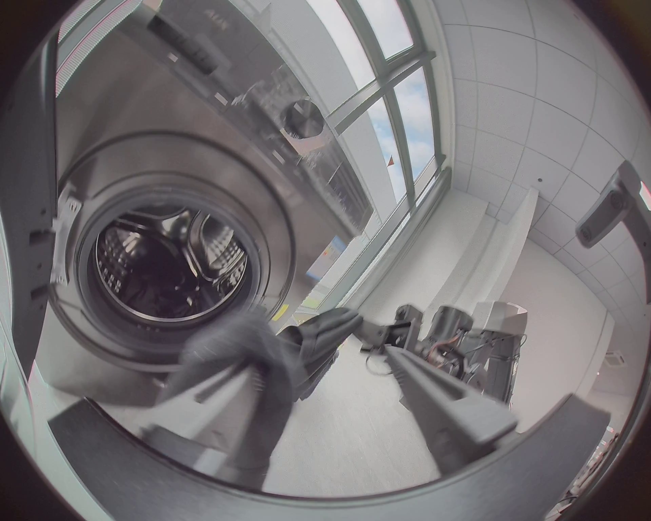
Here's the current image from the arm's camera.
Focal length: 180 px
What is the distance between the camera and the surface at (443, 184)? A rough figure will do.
Roughly 215cm.
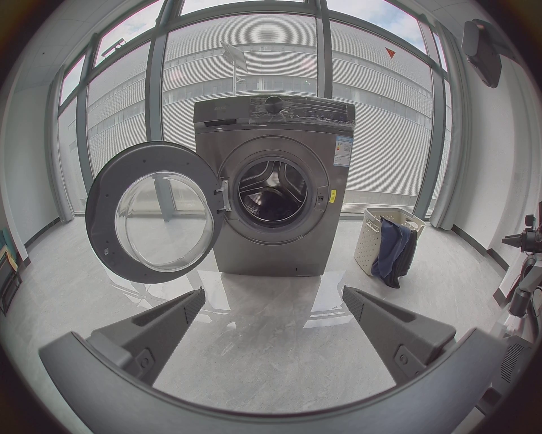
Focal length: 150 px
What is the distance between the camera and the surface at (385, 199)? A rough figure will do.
Roughly 140cm.
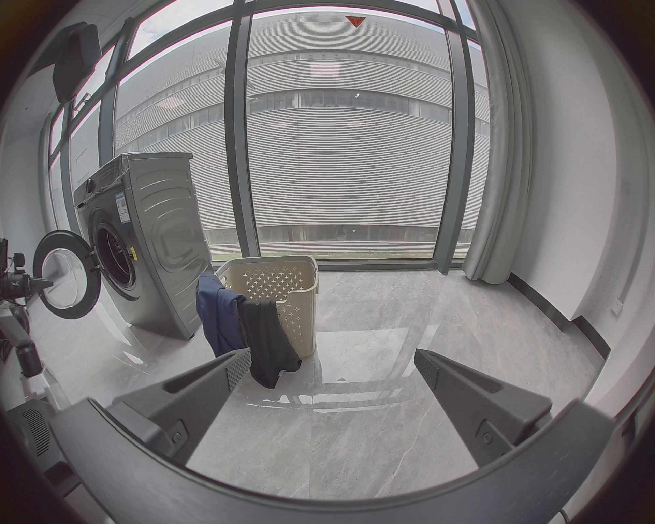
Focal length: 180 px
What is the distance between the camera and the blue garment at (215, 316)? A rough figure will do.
Roughly 46cm.
